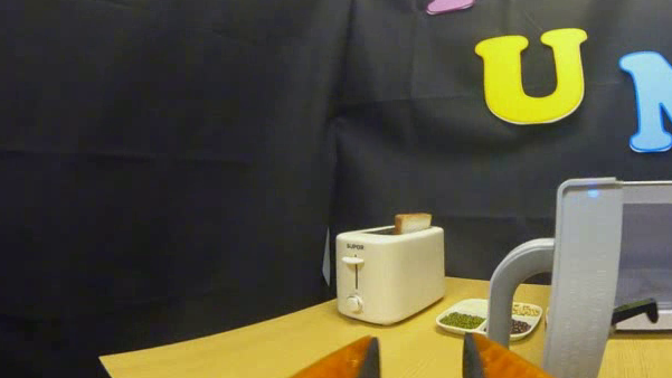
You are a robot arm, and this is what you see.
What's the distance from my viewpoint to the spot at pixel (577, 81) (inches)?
28.2 inches.

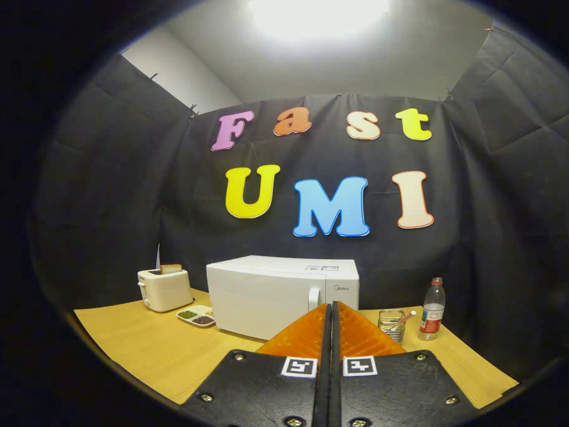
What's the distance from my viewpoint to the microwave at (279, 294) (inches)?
16.8 inches.

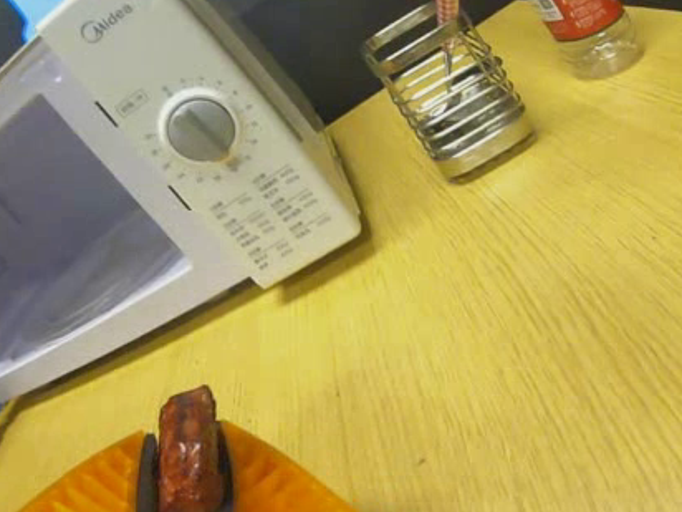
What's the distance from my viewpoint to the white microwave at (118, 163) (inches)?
11.3 inches.

